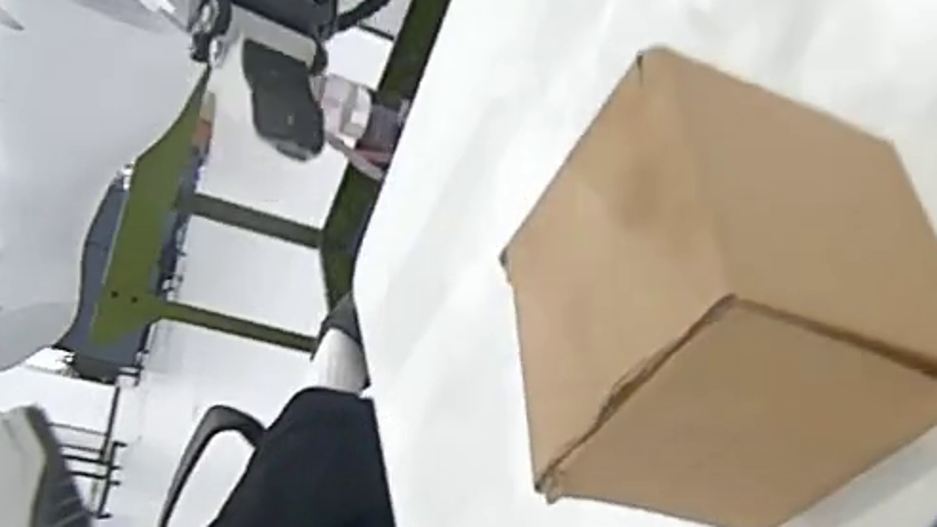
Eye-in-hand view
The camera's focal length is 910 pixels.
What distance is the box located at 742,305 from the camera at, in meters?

0.178

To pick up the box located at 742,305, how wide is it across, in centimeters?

11.3

